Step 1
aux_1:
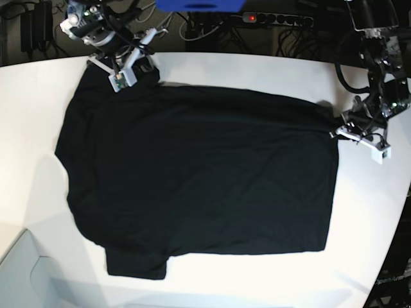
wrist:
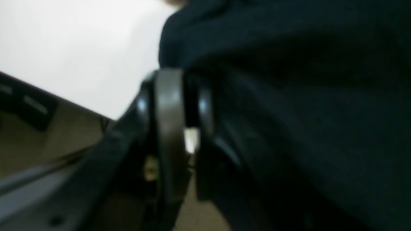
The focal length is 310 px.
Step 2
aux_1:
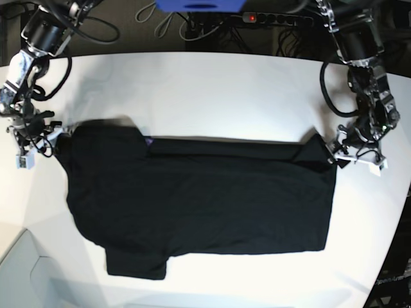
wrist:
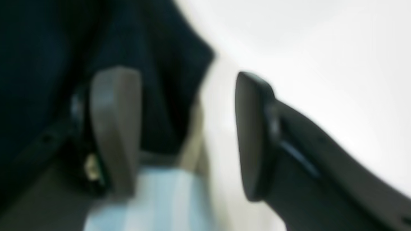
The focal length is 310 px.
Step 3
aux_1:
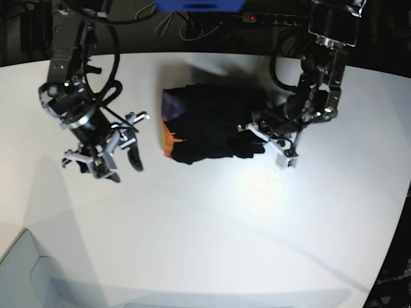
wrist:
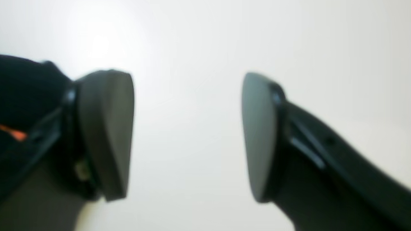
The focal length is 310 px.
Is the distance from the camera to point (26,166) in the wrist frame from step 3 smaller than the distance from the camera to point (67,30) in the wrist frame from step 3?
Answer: Yes
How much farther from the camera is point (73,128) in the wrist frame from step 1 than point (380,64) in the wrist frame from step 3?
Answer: 61.7 cm
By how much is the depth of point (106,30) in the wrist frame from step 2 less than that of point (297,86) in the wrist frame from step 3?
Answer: 16.4 cm
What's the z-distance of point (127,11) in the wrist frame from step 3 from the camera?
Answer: 29.1 cm
